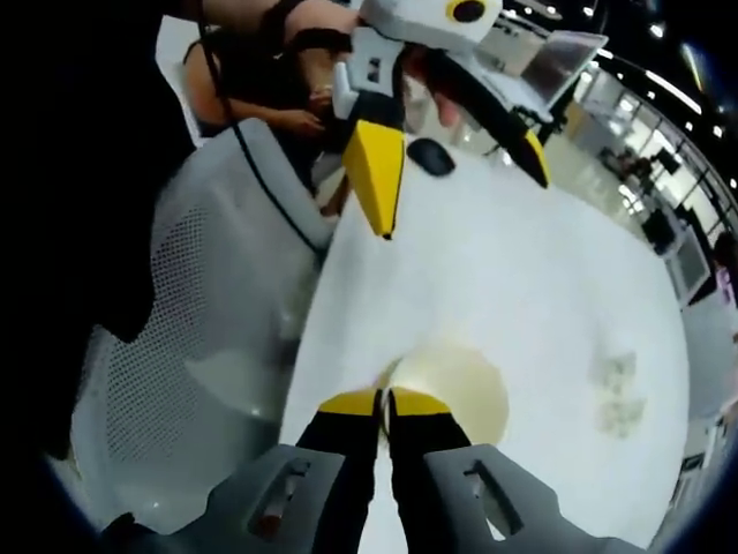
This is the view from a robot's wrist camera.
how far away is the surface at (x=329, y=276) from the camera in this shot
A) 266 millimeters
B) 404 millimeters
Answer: A)
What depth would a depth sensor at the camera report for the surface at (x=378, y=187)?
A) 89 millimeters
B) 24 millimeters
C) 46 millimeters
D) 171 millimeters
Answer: A)
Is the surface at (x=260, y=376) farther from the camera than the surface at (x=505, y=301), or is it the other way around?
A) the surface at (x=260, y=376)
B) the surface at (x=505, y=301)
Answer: B)
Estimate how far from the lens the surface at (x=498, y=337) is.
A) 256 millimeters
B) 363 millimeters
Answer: A)
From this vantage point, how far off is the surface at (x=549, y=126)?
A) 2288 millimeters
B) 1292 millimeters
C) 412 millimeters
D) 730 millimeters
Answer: C)
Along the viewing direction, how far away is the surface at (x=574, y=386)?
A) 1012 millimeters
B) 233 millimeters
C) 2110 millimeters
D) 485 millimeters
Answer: B)
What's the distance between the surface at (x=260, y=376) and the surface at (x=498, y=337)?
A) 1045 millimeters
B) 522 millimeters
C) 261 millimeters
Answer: C)
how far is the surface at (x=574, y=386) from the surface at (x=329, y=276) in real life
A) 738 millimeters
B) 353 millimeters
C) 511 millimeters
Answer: B)
